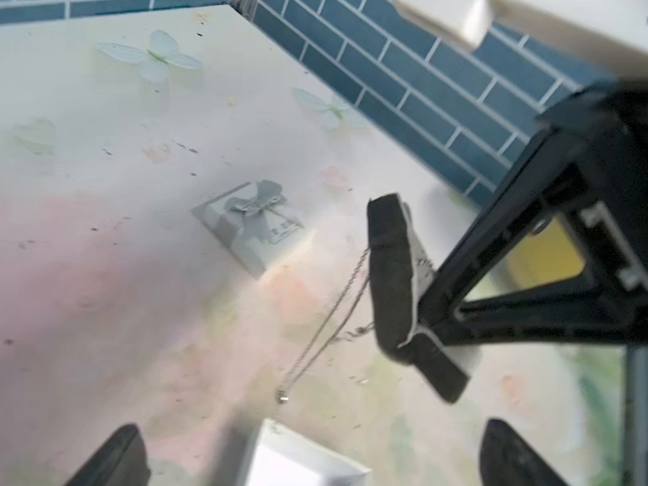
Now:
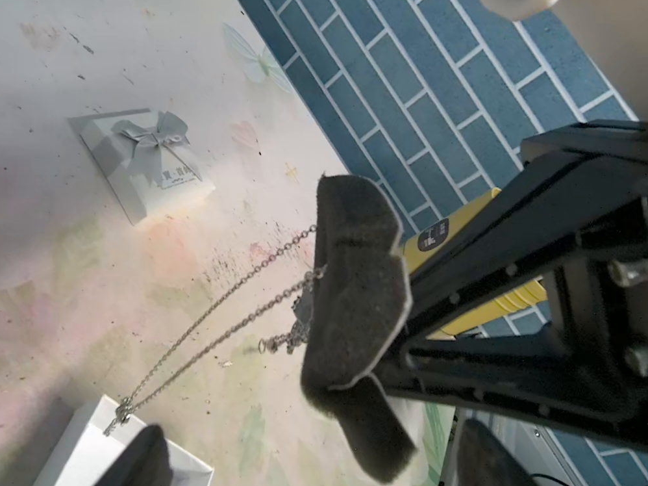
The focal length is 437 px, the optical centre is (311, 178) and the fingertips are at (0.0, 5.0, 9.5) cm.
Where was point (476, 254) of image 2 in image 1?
[482, 229]
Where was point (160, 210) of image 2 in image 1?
[276, 262]
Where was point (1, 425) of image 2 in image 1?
[197, 455]
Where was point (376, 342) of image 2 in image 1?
[408, 308]
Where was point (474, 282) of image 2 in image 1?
[484, 249]
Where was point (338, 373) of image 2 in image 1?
[403, 330]
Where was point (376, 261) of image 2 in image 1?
[394, 256]
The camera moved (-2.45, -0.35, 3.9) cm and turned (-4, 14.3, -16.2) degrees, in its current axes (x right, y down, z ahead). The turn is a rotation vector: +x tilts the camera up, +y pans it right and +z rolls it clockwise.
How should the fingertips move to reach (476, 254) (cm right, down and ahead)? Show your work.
Same point in image 1: (482, 229)
Lens distortion: small
With the camera's turn undone = (482, 229) rotated by (4, -14.3, 16.2) degrees = (351, 224)
Shift in x = 351 - 476 = -125 px
Pixels from centre = 351 - 311 = 40 px
Depth = (focal length · move right - pixels from centre · move ahead) / shift = (437 · (-2.45) - 40 · 3.9) / (-125) = (-1070.65 - 156) / (-125) = -1226.65 / (-125) = 9.8 cm
Right of the camera = (x - centre x) · depth / focal length = (476 - 311) · 9.8 / 437 = 3.7 cm
Down from the camera = (y - centre y) · depth / focal length = (254 - 178) · 9.8 / 437 = 1.7 cm
From the fingertips = (right, down, depth) - fingertips = (3.7, 1.7, 9.8) - (0.0, 5.0, 9.5) = (3.7, -3.3, 0.3) cm
Would closing now pinch that exact spot? no
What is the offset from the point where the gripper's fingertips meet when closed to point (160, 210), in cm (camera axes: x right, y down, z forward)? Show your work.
Same point in image 1: (276, 262)
Lens distortion: small, but non-square pixels can throw off triangulation
Depth by eye ≈ 31.2 cm
Right of the camera ≈ -10.8 cm
Down from the camera ≈ 2.1 cm
From the fingertips = (right, down, depth) - fingertips = (-10.8, 2.1, 31.2) - (0.0, 5.0, 9.5) = (-10.8, -2.9, 21.7) cm
Would closing now pinch that exact spot? no
